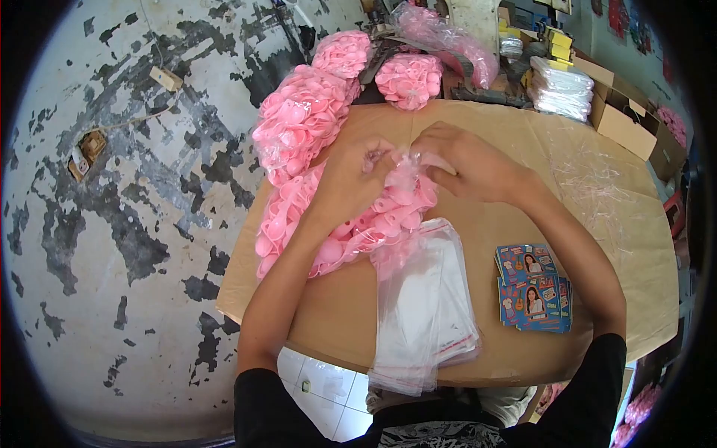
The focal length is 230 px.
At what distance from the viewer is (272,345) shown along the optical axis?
27.6 cm

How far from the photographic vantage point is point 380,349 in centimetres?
26.0

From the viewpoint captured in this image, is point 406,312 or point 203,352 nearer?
point 406,312

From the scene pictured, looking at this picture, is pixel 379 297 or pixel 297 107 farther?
pixel 297 107

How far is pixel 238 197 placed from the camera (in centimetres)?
100.7

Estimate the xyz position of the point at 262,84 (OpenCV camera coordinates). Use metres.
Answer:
(-0.497, -0.737, 1.017)

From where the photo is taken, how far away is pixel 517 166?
0.20 meters

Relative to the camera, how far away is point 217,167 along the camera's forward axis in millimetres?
875

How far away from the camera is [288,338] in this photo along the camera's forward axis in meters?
0.31

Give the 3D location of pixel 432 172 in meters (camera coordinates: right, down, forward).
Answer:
(0.094, -0.056, 0.258)

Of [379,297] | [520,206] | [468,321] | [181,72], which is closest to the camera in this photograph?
[520,206]

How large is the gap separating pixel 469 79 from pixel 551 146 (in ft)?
0.97

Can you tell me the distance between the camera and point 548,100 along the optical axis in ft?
1.26

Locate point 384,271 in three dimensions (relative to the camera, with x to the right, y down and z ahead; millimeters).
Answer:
(43, 73, 320)

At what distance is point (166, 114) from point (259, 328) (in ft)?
2.87

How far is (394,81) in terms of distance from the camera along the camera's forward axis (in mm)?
501

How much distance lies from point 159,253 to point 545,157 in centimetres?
121.1

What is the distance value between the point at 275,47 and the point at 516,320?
1.58m

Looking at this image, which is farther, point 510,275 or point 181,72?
point 181,72

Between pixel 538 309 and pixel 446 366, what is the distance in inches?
5.46

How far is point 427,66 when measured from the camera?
1.609 feet

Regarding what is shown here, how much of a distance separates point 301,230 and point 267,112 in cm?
31.8

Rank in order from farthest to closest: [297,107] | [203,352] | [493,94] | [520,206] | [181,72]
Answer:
[203,352] > [181,72] > [493,94] > [297,107] > [520,206]
